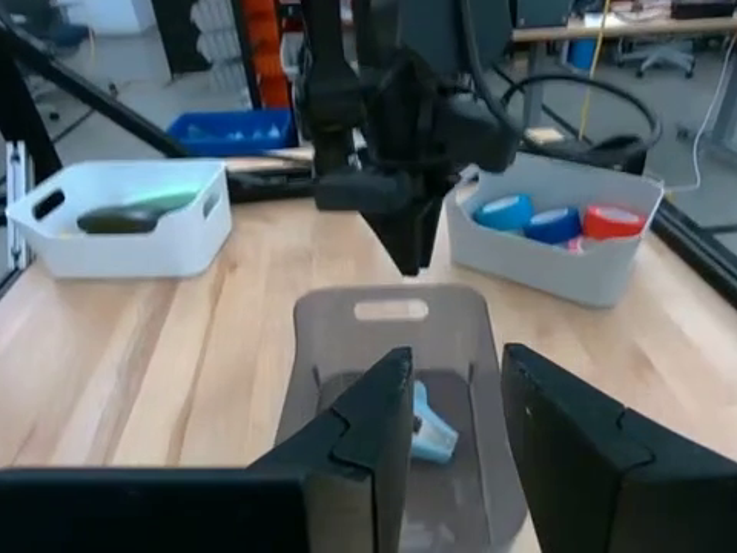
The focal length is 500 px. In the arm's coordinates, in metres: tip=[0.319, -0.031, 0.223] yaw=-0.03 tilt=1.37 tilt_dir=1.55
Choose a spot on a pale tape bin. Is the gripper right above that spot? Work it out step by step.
Pale tape bin: at (551, 263)
Spot straight below the gripper: below the image
Gap right in the image ~ 0.118 m
Gap up in the image ~ 0.317 m
Image right, in the arm's axes = (cos(yaw), sin(yaw)) = (cos(-0.03), sin(-0.03)) = (1.000, -0.030)
Image up, in the arm's axes = (-sin(yaw), cos(yaw)) = (0.030, 1.000)
Move = gap right * image right + gap up * image up = 0.118 * (1.000, -0.030) + 0.317 * (0.030, 1.000) = (0.128, 0.313) m
Target = tip + move = (0.319, -0.031) + (0.128, 0.313) = (0.447, 0.282) m
Distance to move = sqrt(0.128**2 + 0.313**2) = 0.338 m
Lined up (within 0.02 m)? 0.338 >= 0.02, so no
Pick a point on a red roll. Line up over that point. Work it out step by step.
Red roll: at (614, 221)
Spot straight below the gripper: below the image
Gap right in the image ~ 0.190 m
Gap up in the image ~ 0.364 m
Image right, in the arm's axes = (cos(yaw), sin(yaw)) = (cos(-0.03), sin(-0.03)) = (1.000, -0.030)
Image up, in the arm's axes = (-sin(yaw), cos(yaw)) = (0.030, 1.000)
Move = gap right * image right + gap up * image up = 0.190 * (1.000, -0.030) + 0.364 * (0.030, 1.000) = (0.201, 0.358) m
Target = tip + move = (0.319, -0.031) + (0.201, 0.358) = (0.520, 0.327) m
Distance to move = sqrt(0.201**2 + 0.358**2) = 0.411 m
Lined up before moving (within 0.02 m)? 0.411 >= 0.02, so no
